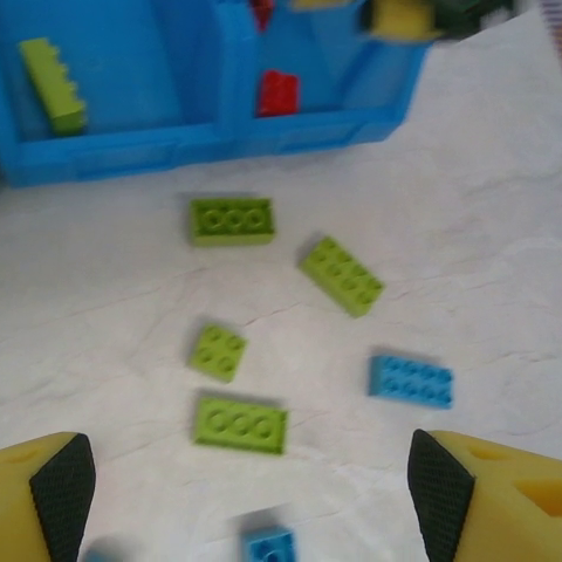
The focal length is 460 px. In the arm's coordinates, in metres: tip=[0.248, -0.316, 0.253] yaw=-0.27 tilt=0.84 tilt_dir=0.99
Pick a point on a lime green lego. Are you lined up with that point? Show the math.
Lime green lego: at (57, 93)
Spot straight below the gripper: (137, 445)
Offset right in the image ≈ -0.073 m
Offset up in the image ≈ 0.233 m
Image right, in the arm's axes = (cos(yaw), sin(yaw)) = (cos(-0.27), sin(-0.27)) = (0.964, -0.267)
Image up, in the arm's axes = (-sin(yaw), cos(yaw)) = (0.267, 0.964)
Move = offset right × image right + offset up × image up = -0.073 × (0.964, -0.267) + 0.233 × (0.267, 0.964) = (-0.008, 0.244) m
New position = tip + move = (0.248, -0.316) + (-0.008, 0.244) = (0.240, -0.072) m
Distance to move = √((-0.008)² + 0.244²) = 0.244 m
Lined up (within 0.02 m)? 0.244 ≥ 0.02, so no
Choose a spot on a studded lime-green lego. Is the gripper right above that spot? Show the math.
Studded lime-green lego: at (228, 424)
Spot straight below the gripper: (137, 445)
Offset right in the image ≈ 0.060 m
Offset up in the image ≈ 0.012 m
Image right, in the arm's axes = (cos(yaw), sin(yaw)) = (cos(-0.27), sin(-0.27)) = (0.964, -0.267)
Image up, in the arm's axes = (-sin(yaw), cos(yaw)) = (0.267, 0.964)
Move = offset right × image right + offset up × image up = 0.060 × (0.964, -0.267) + 0.012 × (0.267, 0.964) = (0.061, -0.004) m
New position = tip + move = (0.248, -0.316) + (0.061, -0.004) = (0.309, -0.320) m
Distance to move = √(0.061² + (-0.004)²) = 0.061 m
Lined up (within 0.02 m)? 0.061 ≥ 0.02, so no
